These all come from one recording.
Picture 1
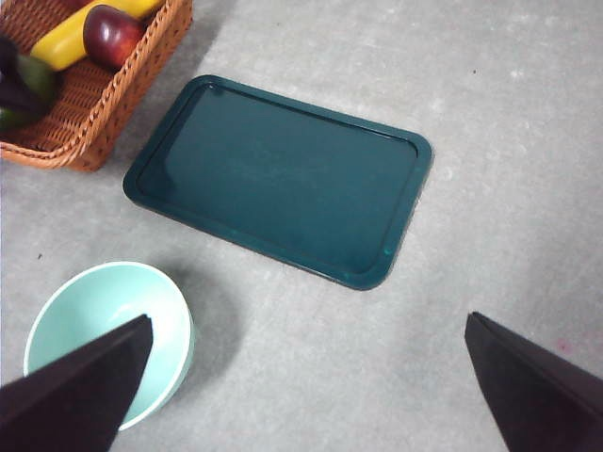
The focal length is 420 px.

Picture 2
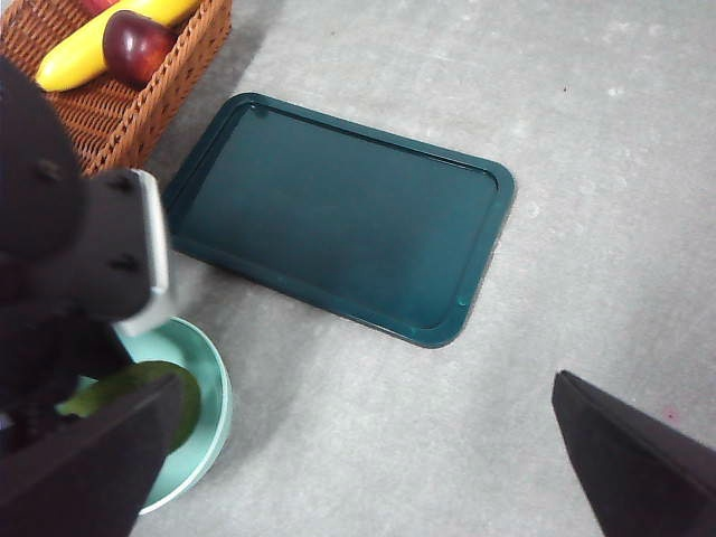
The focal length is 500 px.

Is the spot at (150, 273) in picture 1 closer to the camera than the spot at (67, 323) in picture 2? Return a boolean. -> False
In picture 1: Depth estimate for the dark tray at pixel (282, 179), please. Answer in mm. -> 408 mm
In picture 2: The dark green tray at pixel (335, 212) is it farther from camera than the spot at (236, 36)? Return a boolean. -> False
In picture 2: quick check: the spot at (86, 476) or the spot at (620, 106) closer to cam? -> The spot at (86, 476)
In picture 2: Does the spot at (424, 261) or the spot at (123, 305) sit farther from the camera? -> The spot at (424, 261)
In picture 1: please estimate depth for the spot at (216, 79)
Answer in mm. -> 465 mm
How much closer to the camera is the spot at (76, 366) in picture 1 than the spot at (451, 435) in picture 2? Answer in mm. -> 242 mm
